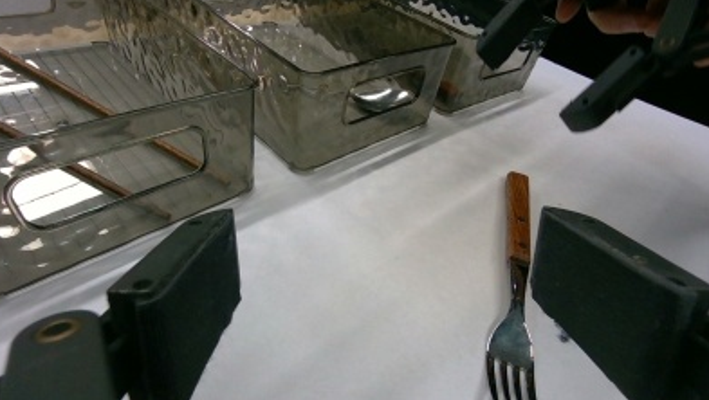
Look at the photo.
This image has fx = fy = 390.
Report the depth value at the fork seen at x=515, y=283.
That's 22.7 centimeters.
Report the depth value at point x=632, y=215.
That's 30.7 centimeters.
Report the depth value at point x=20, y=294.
That's 17.8 centimeters.
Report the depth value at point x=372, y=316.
That's 20.0 centimeters.
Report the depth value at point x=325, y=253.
That's 22.7 centimeters.
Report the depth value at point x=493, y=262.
That's 24.3 centimeters.
